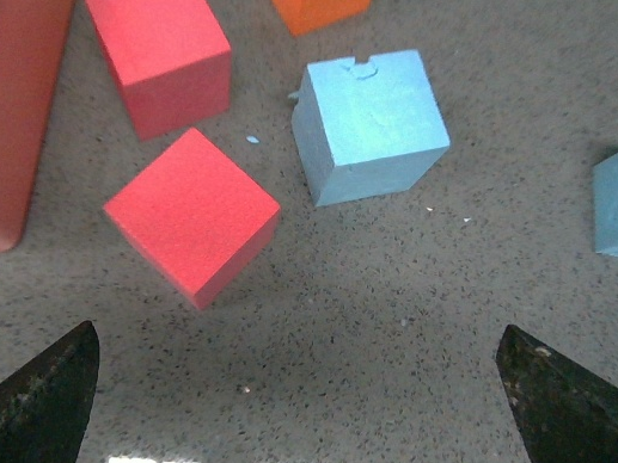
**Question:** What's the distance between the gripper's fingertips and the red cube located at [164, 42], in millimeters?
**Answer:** 198

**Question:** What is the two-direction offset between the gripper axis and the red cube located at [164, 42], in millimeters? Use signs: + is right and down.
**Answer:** (-54, -40)

